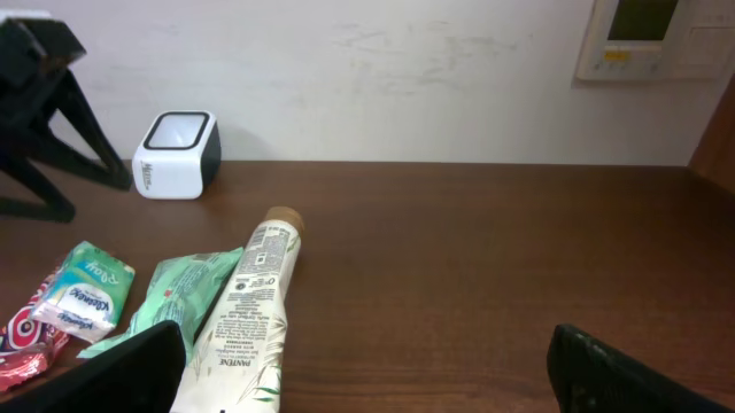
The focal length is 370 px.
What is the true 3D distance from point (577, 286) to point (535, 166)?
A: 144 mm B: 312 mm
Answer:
B
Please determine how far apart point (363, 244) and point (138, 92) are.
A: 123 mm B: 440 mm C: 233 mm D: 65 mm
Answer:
B
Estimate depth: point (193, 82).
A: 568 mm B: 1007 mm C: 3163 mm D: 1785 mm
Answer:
A
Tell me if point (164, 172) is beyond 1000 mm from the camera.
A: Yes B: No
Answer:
B
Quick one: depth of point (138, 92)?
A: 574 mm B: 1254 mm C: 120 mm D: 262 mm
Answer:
A
